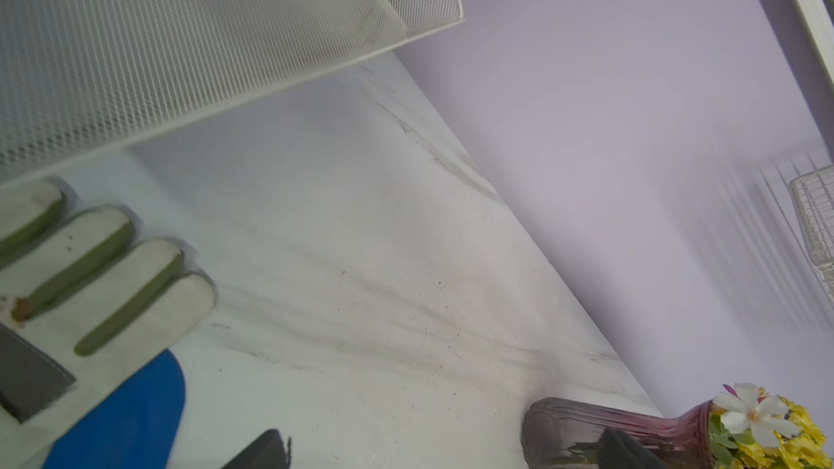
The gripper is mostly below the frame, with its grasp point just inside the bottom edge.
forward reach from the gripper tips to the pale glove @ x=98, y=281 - 14.1 cm.
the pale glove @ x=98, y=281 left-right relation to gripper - Left.
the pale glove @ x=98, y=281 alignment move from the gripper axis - 25.5 cm left and 2.6 cm down.
